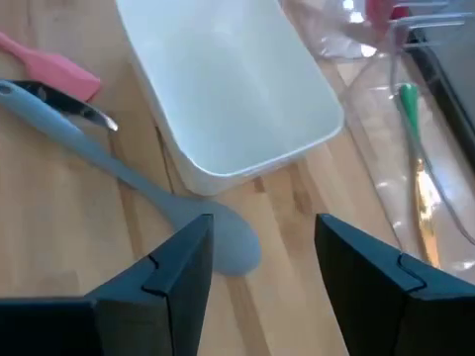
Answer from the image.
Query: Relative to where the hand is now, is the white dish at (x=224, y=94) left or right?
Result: Left.
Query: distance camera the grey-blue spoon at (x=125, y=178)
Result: 28.3 centimeters.
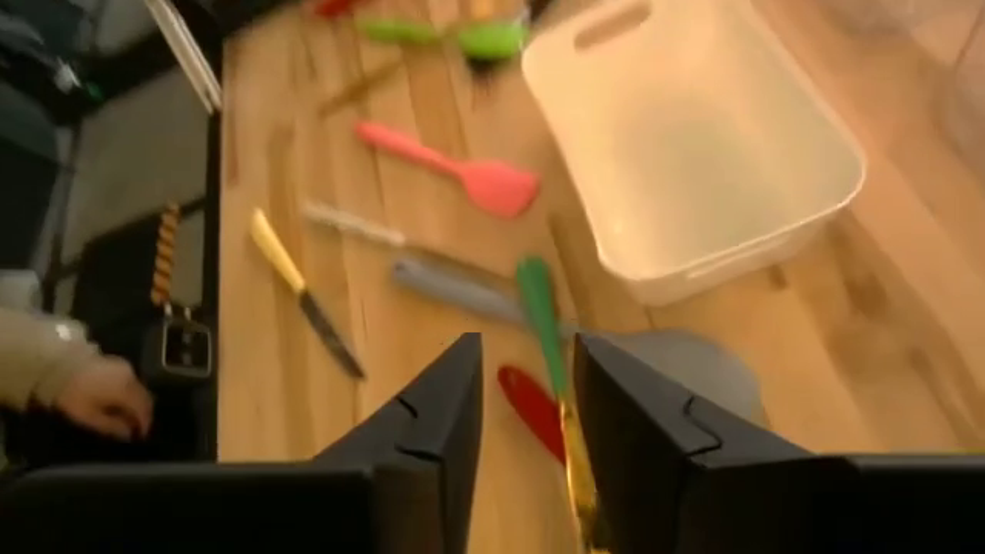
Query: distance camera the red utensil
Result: 33.0 centimeters.
